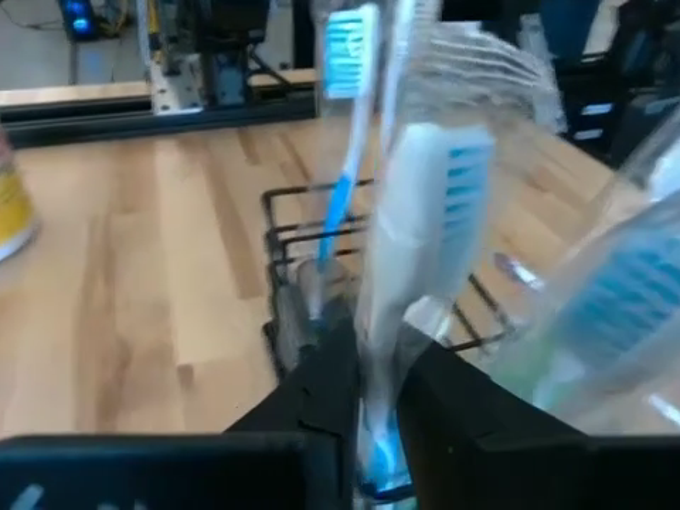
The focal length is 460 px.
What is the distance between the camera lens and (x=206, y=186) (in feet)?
1.398

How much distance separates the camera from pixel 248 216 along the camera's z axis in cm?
39.1

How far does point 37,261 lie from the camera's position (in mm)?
330

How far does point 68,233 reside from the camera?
1.176 feet

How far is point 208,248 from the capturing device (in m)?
0.353

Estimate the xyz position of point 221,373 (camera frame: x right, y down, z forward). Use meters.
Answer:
(-0.069, 0.069, 0.264)

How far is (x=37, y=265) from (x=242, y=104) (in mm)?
285

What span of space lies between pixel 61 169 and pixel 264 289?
0.873 feet

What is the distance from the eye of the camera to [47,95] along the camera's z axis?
1.717 feet

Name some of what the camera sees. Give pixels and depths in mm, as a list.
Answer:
- blue-and-white toothbrush (388, 269): 83 mm

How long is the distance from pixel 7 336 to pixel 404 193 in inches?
11.70

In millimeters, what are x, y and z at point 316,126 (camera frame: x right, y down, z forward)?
(-28, -152, 547)

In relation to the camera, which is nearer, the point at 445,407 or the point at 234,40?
the point at 445,407

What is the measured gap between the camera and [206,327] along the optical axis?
0.290 metres

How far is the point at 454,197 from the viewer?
7.8 centimetres

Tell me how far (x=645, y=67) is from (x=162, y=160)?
0.676 m

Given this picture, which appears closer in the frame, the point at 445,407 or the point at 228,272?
the point at 445,407

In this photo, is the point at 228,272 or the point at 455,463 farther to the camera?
the point at 228,272
